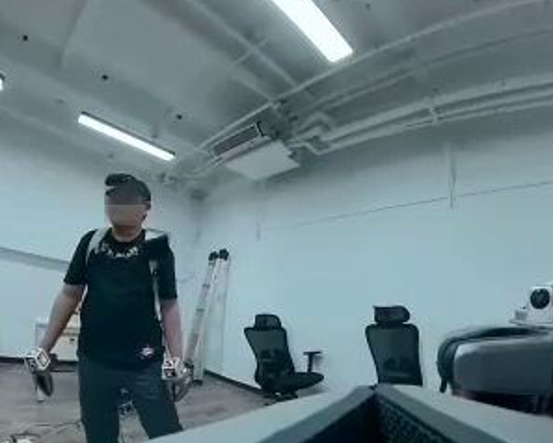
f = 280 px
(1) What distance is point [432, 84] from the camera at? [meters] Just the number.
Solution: 2.54
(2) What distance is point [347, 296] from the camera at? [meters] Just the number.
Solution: 2.97
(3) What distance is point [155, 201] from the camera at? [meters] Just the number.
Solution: 5.27
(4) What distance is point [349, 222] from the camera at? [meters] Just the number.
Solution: 3.22
